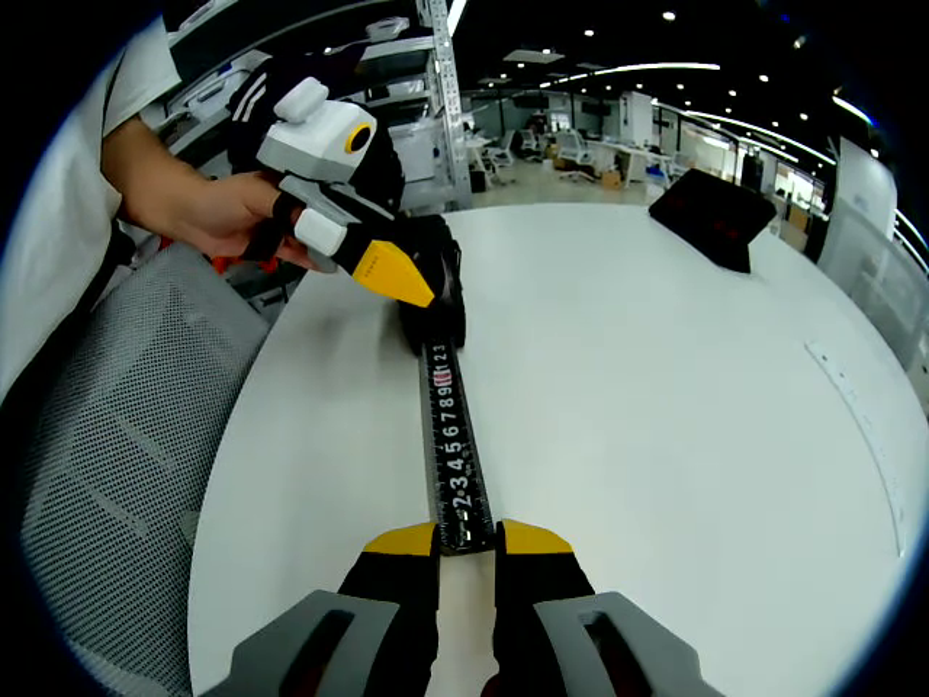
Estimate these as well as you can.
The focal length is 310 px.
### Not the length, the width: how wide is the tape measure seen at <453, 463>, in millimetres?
Just about 23 mm.

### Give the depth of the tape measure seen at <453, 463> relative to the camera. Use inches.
Roughly 5.3 in from the viewpoint.

